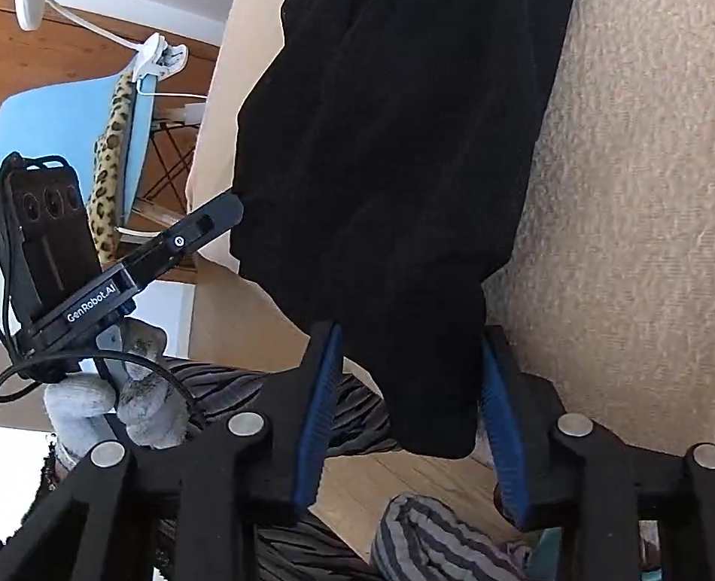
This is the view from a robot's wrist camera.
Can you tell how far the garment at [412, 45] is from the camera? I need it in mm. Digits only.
137
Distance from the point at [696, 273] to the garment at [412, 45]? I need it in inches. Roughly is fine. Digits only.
4
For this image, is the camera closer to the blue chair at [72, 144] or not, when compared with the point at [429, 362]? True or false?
false
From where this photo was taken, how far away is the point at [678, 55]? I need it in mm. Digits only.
69
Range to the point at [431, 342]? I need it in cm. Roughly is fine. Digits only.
13
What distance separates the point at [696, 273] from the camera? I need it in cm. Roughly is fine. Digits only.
7
